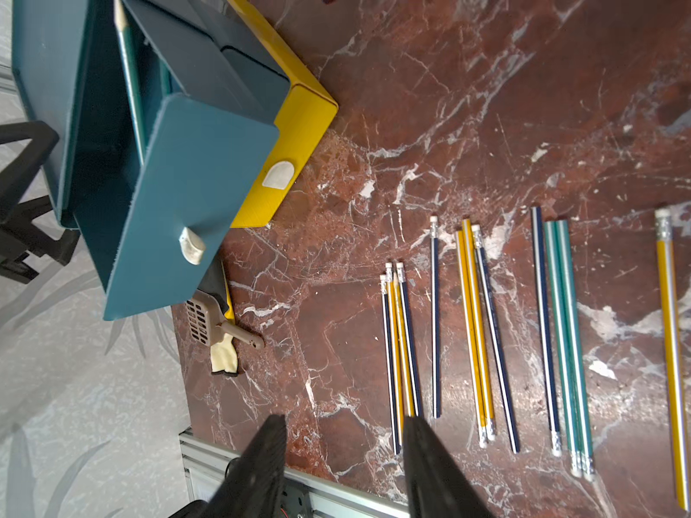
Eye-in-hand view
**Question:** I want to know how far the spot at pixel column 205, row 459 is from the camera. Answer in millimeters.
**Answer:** 609 millimeters.

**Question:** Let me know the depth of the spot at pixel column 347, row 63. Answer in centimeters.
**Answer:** 32.8 centimeters.

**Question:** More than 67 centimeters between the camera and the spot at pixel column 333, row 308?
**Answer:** No.

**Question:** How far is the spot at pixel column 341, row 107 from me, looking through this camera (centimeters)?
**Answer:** 33.7 centimeters.

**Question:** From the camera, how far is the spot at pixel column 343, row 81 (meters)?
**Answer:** 0.333 meters.

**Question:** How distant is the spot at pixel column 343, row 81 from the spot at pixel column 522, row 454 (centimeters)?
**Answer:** 39.1 centimeters.

